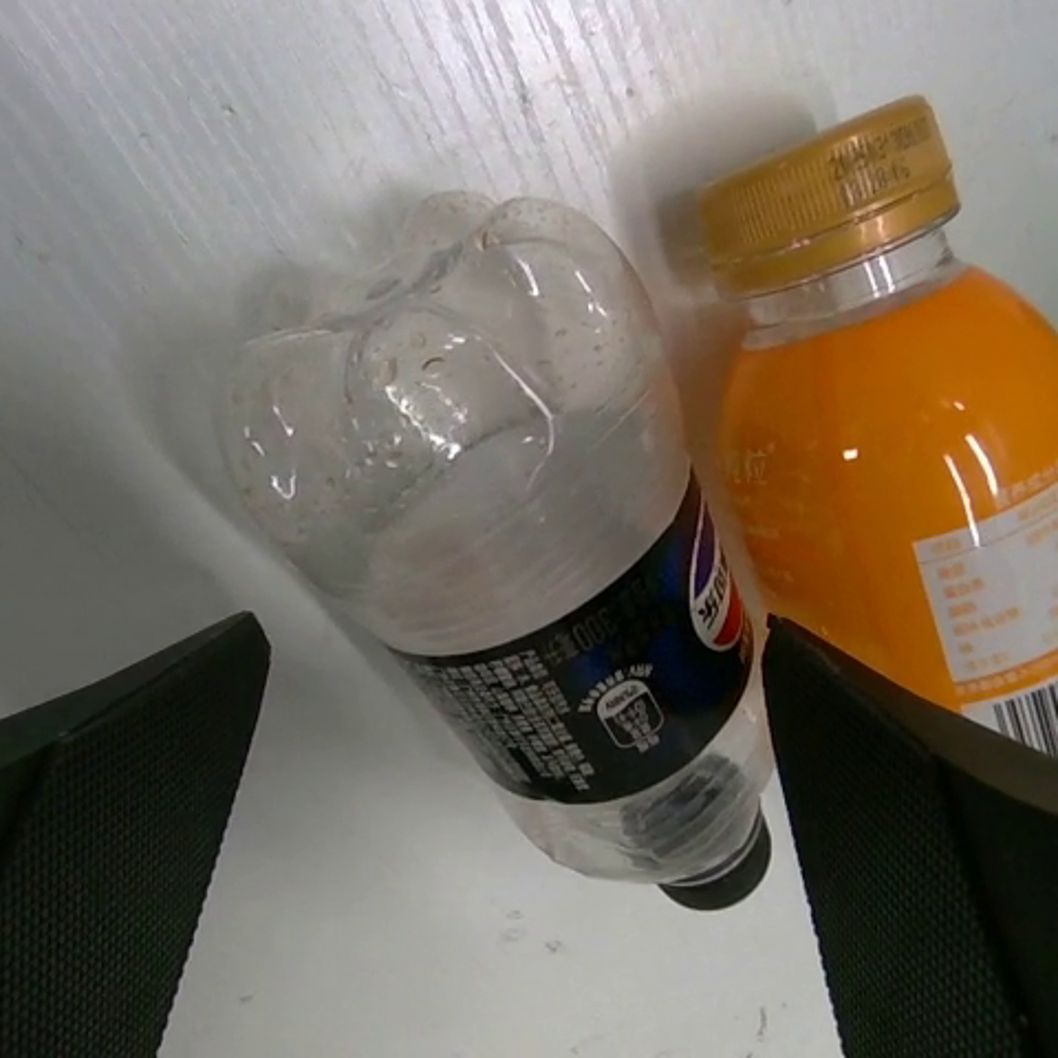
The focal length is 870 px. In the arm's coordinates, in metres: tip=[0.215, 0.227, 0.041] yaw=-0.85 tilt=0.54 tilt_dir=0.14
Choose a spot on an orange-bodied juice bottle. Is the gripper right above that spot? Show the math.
Orange-bodied juice bottle: pixel (911, 446)
Going straight down, the gripper lands at: (510, 638)
Gap right in the image ≈ 0.056 m
Gap up in the image ≈ 0.038 m
Image right, in the arm's axes = (cos(yaw), sin(yaw)) = (cos(-0.85), sin(-0.85)) = (0.660, -0.751)
Image up, in the arm's axes = (-sin(yaw), cos(yaw)) = (0.751, 0.660)
Move = gap right × image right + gap up × image up = 0.056 × (0.660, -0.751) + 0.038 × (0.751, 0.660) = (0.065, -0.017) m
Goal = tip + move = (0.215, 0.227) + (0.065, -0.017) = (0.280, 0.210) m
Distance to move = √(0.065² + (-0.017)²) = 0.067 m
Lined up (within 0.02 m)? 0.067 ≥ 0.02, so no
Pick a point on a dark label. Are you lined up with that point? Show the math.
Dark label: pixel (594, 706)
Going straight down, the gripper lands at: (510, 638)
Gap right in the image ≈ 0.006 m
Gap up in the image ≈ 0.003 m
Image right, in the arm's axes = (cos(yaw), sin(yaw)) = (cos(-0.85), sin(-0.85)) = (0.660, -0.751)
Image up, in the arm's axes = (-sin(yaw), cos(yaw)) = (0.751, 0.660)
Move = gap right × image right + gap up × image up = 0.006 × (0.660, -0.751) + 0.003 × (0.751, 0.660) = (0.006, -0.003) m
Goal = tip + move = (0.215, 0.227) + (0.006, -0.003) = (0.221, 0.224) m
Distance to move = √(0.006² + (-0.003)²) = 0.007 m
Lined up (within 0.02 m)? 0.007 < 0.02, so yes
